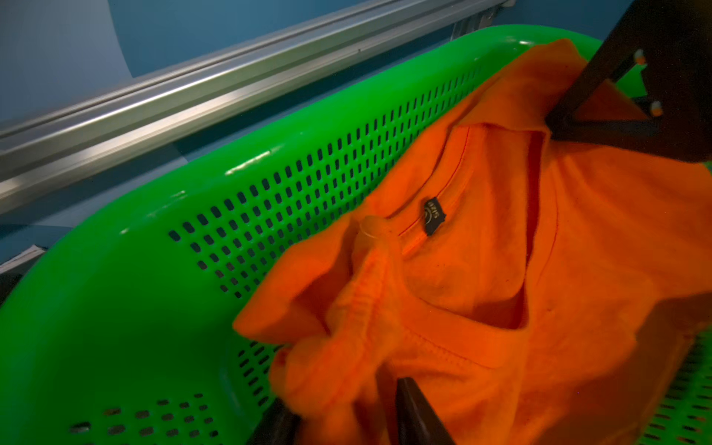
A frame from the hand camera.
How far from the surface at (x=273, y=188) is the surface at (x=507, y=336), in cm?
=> about 14.4 cm
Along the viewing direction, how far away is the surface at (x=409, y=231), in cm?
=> about 15.1 cm
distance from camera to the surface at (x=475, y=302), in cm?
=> about 14.4 cm
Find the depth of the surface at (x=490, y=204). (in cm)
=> about 15.7 cm
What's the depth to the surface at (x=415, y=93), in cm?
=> about 17.2 cm
